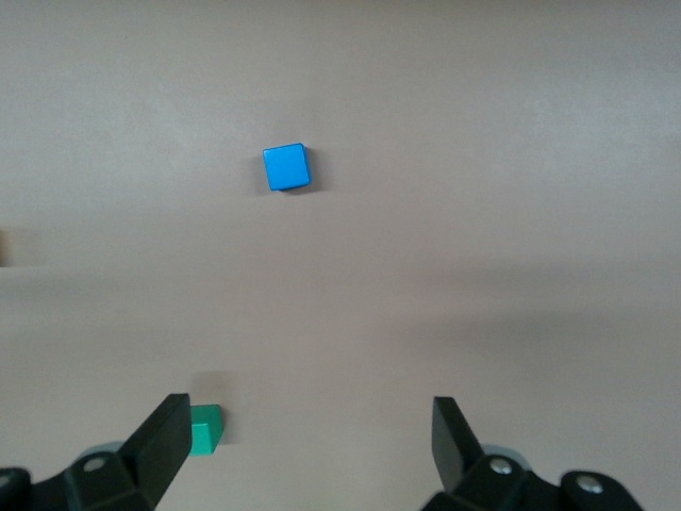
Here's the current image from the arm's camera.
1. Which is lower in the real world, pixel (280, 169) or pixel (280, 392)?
pixel (280, 392)
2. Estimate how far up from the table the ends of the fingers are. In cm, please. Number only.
40.3
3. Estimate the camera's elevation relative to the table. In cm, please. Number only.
55.3
